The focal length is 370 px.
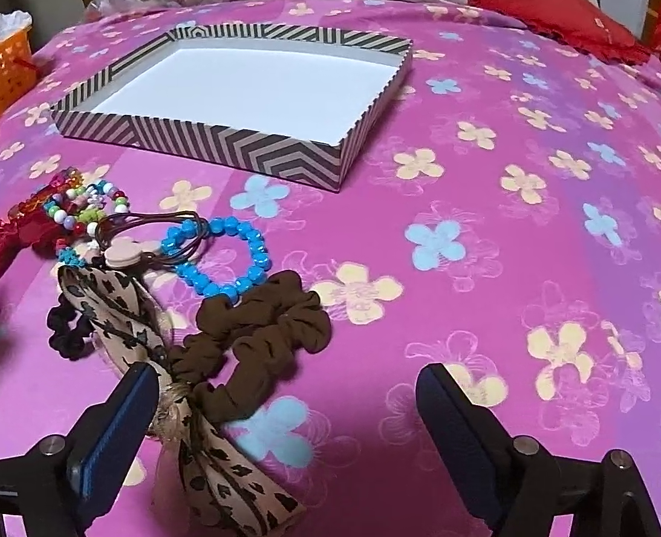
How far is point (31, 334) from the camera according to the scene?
0.174 m

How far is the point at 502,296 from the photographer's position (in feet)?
0.628

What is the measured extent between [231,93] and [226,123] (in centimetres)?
5.8

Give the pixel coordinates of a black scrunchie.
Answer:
(69, 329)

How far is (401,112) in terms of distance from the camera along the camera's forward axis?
306 millimetres

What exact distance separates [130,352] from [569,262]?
0.252 metres

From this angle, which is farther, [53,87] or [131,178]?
[53,87]

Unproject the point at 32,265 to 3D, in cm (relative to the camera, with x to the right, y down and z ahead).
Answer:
(-21.4, -0.2, 20.7)

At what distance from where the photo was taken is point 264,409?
0.512ft

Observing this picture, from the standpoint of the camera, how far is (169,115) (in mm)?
314

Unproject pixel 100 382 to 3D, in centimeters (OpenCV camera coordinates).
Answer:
(-11.7, 6.0, 16.0)

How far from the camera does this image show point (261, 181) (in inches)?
9.83

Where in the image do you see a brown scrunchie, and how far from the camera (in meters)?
[271, 329], 0.155 meters

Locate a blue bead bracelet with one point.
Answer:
[217,257]

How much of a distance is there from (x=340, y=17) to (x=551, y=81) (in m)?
0.304

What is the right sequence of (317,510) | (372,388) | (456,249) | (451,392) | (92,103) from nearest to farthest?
(451,392) → (317,510) → (372,388) → (456,249) → (92,103)

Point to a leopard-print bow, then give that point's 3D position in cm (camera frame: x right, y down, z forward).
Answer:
[217,475], at (-3.7, 7.3, 11.2)

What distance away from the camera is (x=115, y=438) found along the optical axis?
0.070 m

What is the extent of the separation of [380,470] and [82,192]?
0.277m

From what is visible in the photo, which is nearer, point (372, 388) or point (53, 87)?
point (372, 388)

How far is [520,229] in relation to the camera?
0.726 ft
